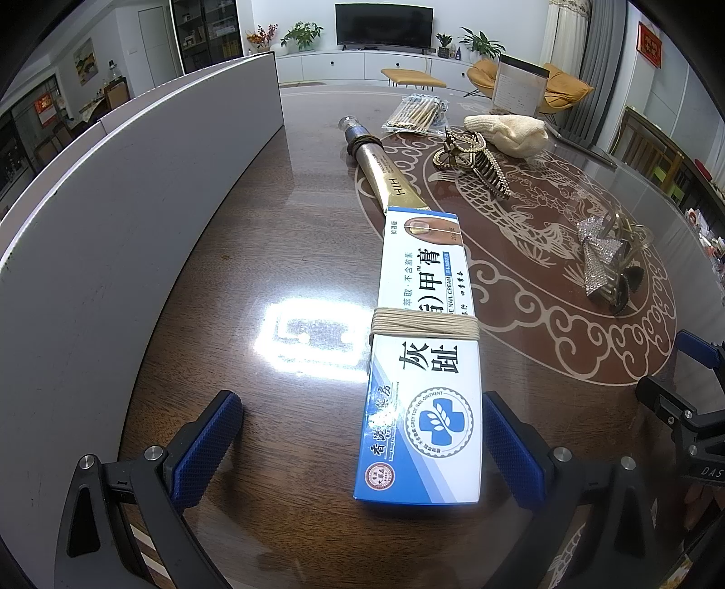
Prompt: I'd like the distance from the camera to the gold tube seen at column 393, row 183. I need it in cm.
Response: 18

Prompt: Which would the camera see as farther away: the surface at column 257, row 249 or the surface at column 347, row 393?
Response: surface at column 257, row 249

Prompt: What depth would a depth sensor at the camera report for the surface at column 339, row 519, in cm?
Response: 9

Prompt: Give me the range from the camera to the surface at column 153, row 249. I need it in cm.
Response: 12

